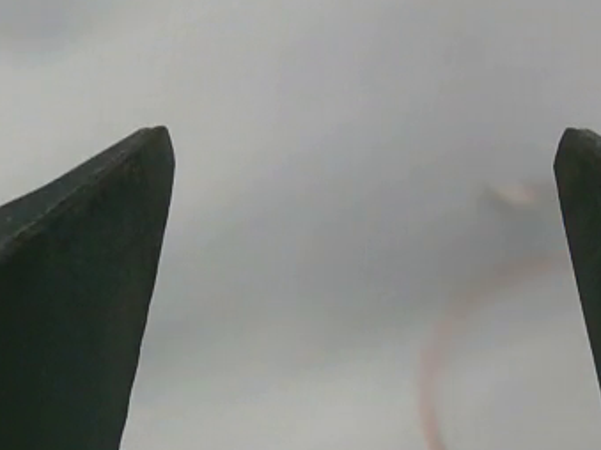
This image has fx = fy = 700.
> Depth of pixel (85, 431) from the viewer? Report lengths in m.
0.112
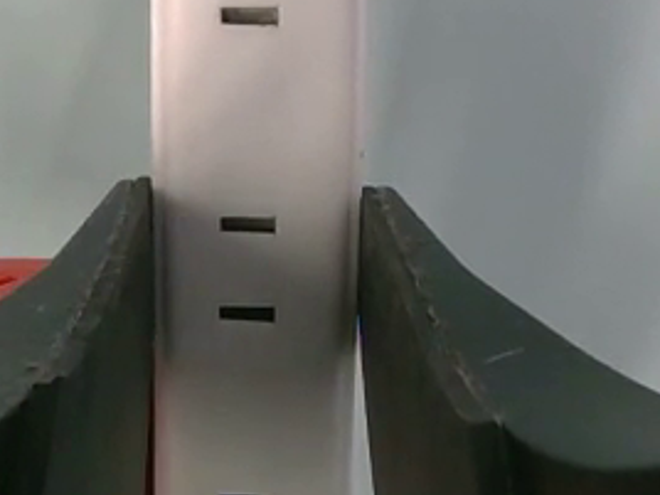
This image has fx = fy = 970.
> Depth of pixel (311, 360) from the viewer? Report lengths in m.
0.139
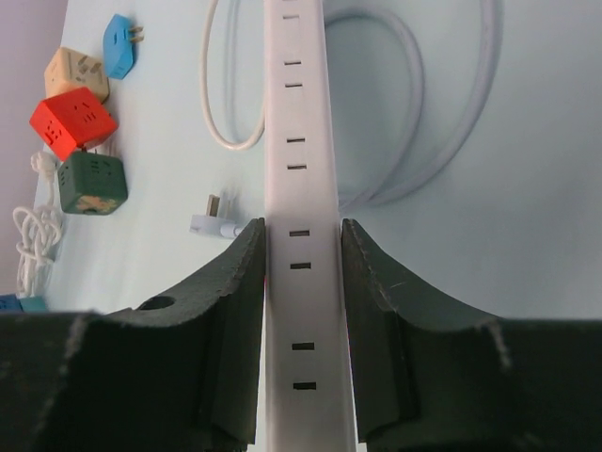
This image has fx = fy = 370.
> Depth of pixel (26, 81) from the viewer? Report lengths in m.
0.653
